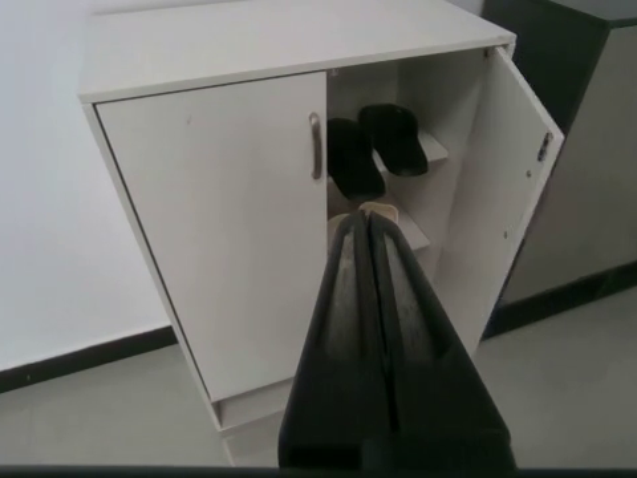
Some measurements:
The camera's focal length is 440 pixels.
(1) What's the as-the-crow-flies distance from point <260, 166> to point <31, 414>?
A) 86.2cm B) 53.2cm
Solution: A)
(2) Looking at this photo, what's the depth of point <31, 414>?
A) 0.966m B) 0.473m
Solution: A)
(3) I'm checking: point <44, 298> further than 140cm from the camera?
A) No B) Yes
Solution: A)
